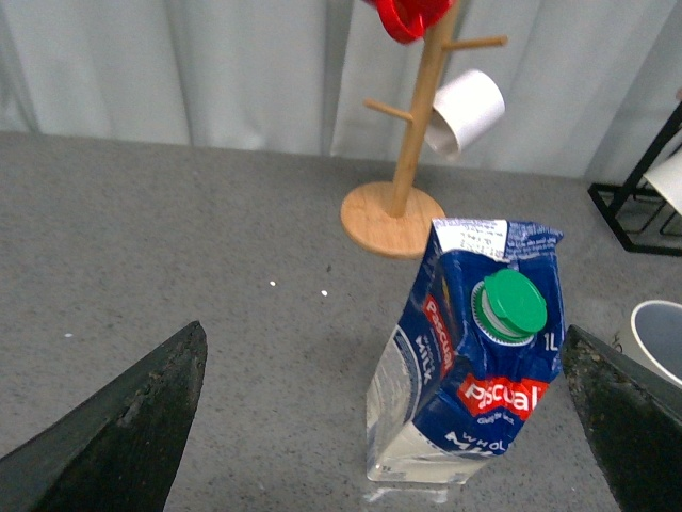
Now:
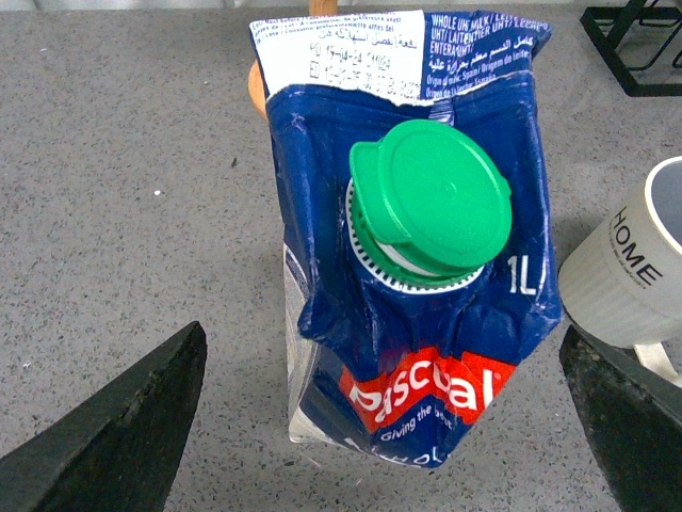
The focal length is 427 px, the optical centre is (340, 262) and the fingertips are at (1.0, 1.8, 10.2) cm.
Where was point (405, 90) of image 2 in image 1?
[497, 253]
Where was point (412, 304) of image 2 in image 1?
[500, 350]
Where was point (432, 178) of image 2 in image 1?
[514, 293]
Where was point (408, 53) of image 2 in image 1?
[499, 238]
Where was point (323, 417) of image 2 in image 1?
[432, 422]
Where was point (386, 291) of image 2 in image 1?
[489, 341]
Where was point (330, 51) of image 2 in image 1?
[468, 236]
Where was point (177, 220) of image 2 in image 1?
[286, 305]
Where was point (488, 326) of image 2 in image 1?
[535, 365]
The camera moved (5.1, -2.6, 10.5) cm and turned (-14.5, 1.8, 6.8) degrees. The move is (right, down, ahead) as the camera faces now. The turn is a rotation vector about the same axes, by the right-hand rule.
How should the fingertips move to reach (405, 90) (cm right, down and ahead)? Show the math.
Match in image 1: (497, 253)
Lens distortion: small
With the camera's turn undone = (497, 253) rotated by (14.5, -1.8, -6.8) degrees = (480, 124)
Disparity in x = 480 - 405 = 75 px
Pixels from centre = 480 - 340 = 140 px
Depth = (focal length * move right - pixels from centre * move ahead) / disparity = (427 * 5.1 - 140 * 10.5) / 75 = (2177.7 - 1470) / 75 = 707.7 / 75 = 9.4 cm
Right of the camera = (x - centre x) * depth / focal length = (405 - 340) * 9.4 / 427 = 1.4 cm
Down from the camera = (y - centre y) * depth / focal length = (90 - 262) * 9.4 / 427 = -3.8 cm
Offset = (right, down, depth) - fingertips = (1.4, -3.8, 9.4) - (1.0, 1.8, 10.2) = (0.4, -5.6, -0.8) cm
Between the fingers? no
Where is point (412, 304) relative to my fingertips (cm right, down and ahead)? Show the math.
Match in image 1: (500, 350)
Lens distortion: small
With the camera's turn undone = (500, 350) rotated by (14.5, -1.8, -6.8) degrees = (485, 222)
Disparity in y = 222 - 304 = -82 px
Pixels from centre = 222 - 262 = -40 px
Depth = (focal length * move down - pixels from centre * move ahead) / disparity = (427 * (-2.6) - (-40) * 10.5) / (-82) = (-1110.2 - (-420)) / (-82) = -690.2 / (-82) = 8.4 cm
Right of the camera = (x - centre x) * depth / focal length = (412 - 340) * 8.4 / 427 = 1.4 cm
Down from the camera = (y - centre y) * depth / focal length = (304 - 262) * 8.4 / 427 = 0.8 cm
Offset = (right, down, depth) - fingertips = (1.4, 0.8, 8.4) - (1.0, 1.8, 10.2) = (0.4, -1.0, -1.8) cm
Between the fingers? maybe
